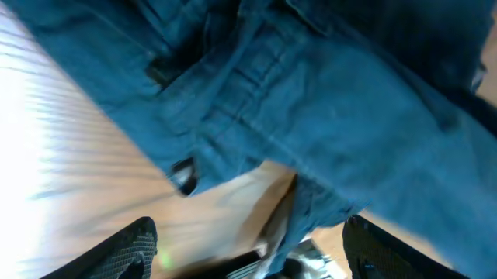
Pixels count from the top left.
Query: Using the camera on my hand, how far up or down is the navy cloth at pixel (326, 101) from where I point? Give it in cm. Format: JSON Count down as positive.
Result: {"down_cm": -3.1}
Query: To get my fingers lined up with the navy cloth at pixel (326, 101), which way and how far do I move sideways? Give it in cm. Format: JSON Positive means right.
Result: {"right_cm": 4.2}
Query: What is the remaining forward travel for the fingers to reach the navy cloth at pixel (326, 101)? Give it in cm. Format: JSON
Result: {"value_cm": 6.1}
